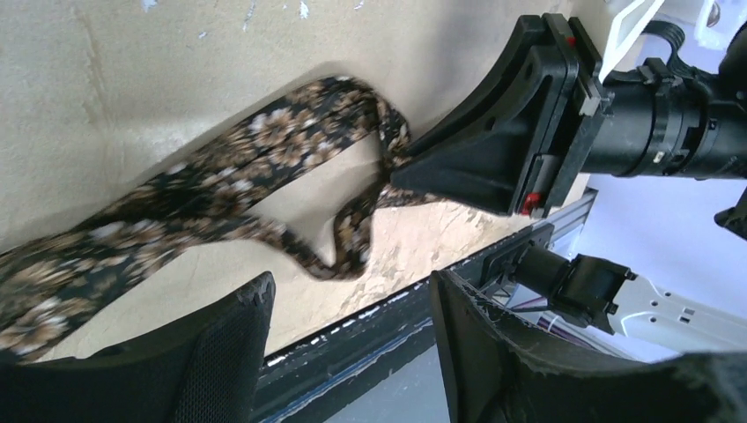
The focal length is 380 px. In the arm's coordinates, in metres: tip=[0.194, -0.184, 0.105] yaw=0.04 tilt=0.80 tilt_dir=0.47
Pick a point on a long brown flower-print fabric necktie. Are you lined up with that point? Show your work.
Long brown flower-print fabric necktie: at (70, 270)
Where the gripper would land if lowered straight down: (247, 197)
Offset right in the picture ≈ -0.082 m
Offset up in the picture ≈ 0.000 m
Picture right, in the arm's axes = (cos(yaw), sin(yaw)) = (cos(0.04), sin(0.04)) = (0.999, 0.040)
Picture up, in the arm's axes = (-sin(yaw), cos(yaw)) = (-0.040, 0.999)
Move = offset right * picture right + offset up * picture up = -0.082 * (0.999, 0.040) + 0.000 * (-0.040, 0.999) = (-0.082, -0.003) m
New position = tip + move = (0.194, -0.184) + (-0.082, -0.003) = (0.112, -0.187) m
Distance to move = sqrt((-0.082)^2 + (-0.003)^2) = 0.082 m
Lined up (within 0.02 m)? 0.082 >= 0.02, so no
